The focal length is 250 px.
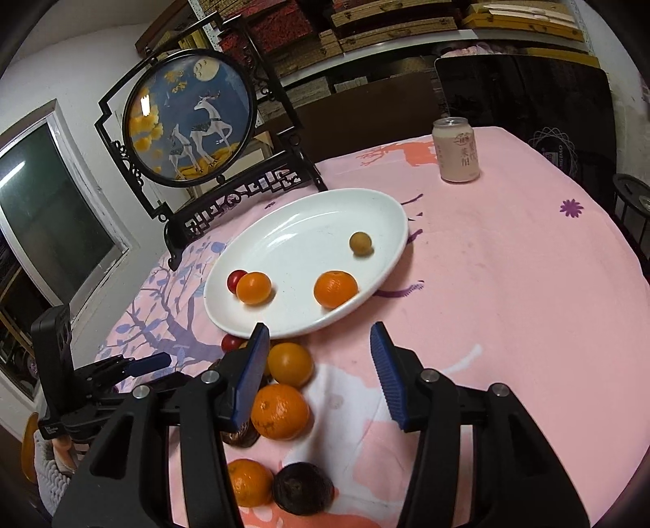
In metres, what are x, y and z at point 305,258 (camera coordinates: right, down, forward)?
(-0.020, -0.009, 0.310)

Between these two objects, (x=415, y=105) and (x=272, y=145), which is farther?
(x=272, y=145)

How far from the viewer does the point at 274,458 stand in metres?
0.146

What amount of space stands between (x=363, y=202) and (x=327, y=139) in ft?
2.988

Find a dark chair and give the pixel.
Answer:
(528, 106)

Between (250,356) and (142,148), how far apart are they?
1.803ft

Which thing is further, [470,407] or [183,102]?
[183,102]

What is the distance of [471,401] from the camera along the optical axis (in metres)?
0.066

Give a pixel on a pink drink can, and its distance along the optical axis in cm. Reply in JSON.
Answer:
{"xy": [455, 150], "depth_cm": 27.9}

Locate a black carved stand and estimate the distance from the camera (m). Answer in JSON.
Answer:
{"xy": [191, 122], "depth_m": 0.398}

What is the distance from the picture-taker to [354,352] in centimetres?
19.7

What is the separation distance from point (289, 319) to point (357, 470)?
0.508 feet

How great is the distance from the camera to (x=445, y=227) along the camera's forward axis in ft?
0.839

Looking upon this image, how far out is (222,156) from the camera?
457mm

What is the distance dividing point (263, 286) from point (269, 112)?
1.181m

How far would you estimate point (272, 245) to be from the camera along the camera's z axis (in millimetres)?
365

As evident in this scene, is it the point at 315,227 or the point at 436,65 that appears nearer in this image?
the point at 315,227

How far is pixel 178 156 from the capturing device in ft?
1.412

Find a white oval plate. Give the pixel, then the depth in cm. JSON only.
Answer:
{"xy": [301, 240], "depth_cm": 34.8}

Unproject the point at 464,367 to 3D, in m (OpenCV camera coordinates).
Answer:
(0.101, 0.072, 0.145)

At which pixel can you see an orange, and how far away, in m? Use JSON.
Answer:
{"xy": [279, 411], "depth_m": 0.147}

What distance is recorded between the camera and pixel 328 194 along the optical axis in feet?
1.207
